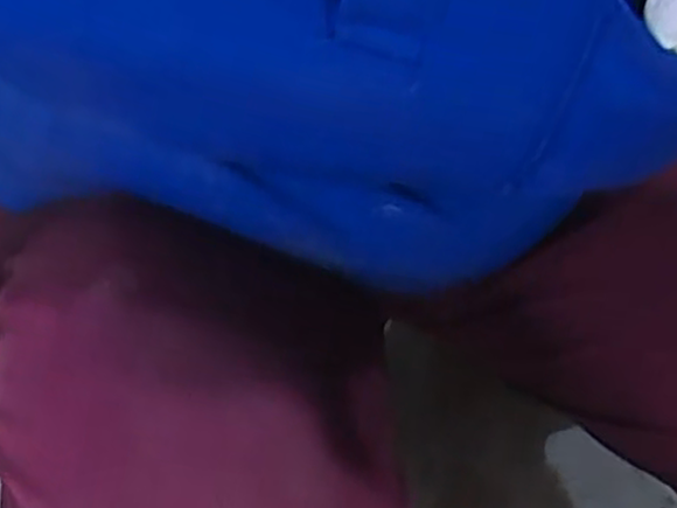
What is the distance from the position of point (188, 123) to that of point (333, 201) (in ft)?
0.307

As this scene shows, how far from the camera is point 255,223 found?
39.5 centimetres

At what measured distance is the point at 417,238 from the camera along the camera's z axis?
38.5cm

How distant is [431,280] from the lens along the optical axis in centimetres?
41.8

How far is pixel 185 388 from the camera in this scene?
0.306 metres

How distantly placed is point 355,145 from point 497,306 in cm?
17.9

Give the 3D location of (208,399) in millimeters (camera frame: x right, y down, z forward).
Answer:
(-47, 54, 303)

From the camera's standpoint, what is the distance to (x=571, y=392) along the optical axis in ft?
1.400

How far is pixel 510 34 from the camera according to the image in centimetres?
21.4

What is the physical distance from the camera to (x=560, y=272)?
40.9 cm

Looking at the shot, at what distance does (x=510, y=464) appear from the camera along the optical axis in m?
0.619

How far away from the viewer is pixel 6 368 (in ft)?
1.164

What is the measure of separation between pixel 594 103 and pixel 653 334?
200mm

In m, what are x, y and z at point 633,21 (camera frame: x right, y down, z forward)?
(0.069, -0.054, 0.203)

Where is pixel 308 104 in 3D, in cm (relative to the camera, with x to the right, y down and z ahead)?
(-0.9, -4.4, 25.7)
